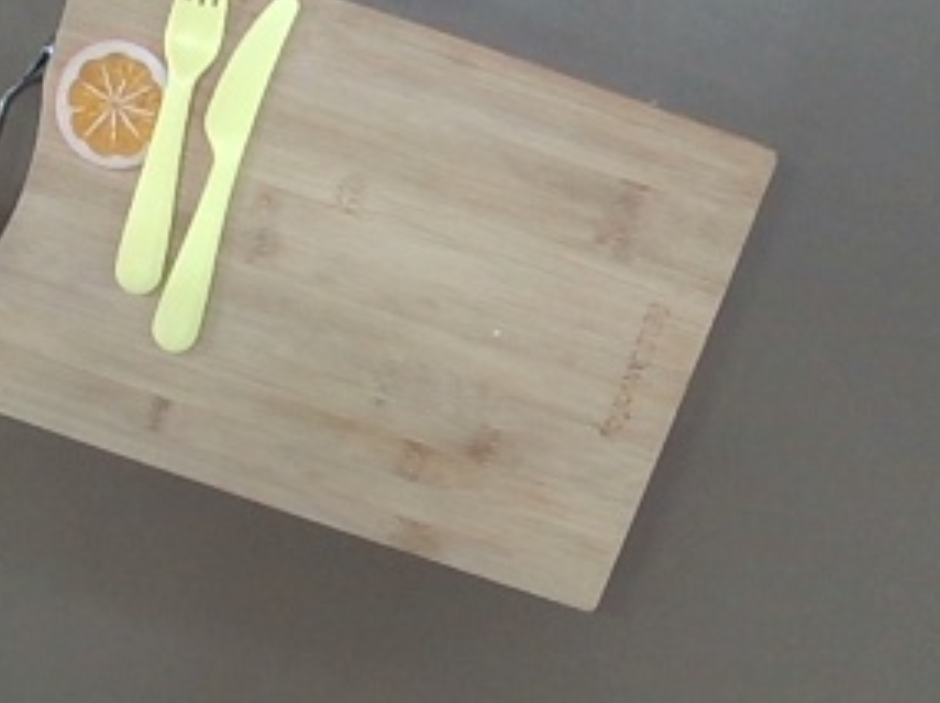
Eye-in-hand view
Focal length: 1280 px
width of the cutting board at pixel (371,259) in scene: 0.325 m.
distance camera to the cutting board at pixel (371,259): 0.596 m.
